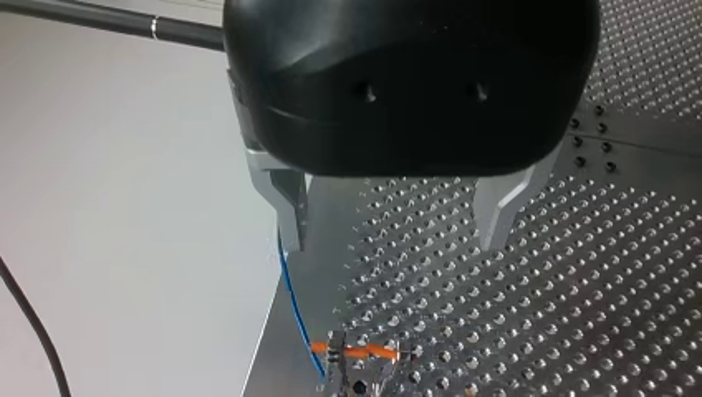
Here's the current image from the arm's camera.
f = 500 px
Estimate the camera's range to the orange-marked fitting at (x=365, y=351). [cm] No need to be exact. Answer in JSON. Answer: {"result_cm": 19}
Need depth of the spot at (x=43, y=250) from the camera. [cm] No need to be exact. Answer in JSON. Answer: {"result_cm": 40}
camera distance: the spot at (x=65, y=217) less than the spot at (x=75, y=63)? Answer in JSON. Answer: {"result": true}
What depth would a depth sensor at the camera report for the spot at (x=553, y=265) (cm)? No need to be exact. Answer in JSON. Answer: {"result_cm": 42}
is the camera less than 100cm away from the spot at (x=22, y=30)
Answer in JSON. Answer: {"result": true}
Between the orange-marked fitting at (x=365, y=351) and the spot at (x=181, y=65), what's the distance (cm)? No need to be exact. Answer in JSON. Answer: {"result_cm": 51}
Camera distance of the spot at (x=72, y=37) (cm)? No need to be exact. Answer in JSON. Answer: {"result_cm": 61}
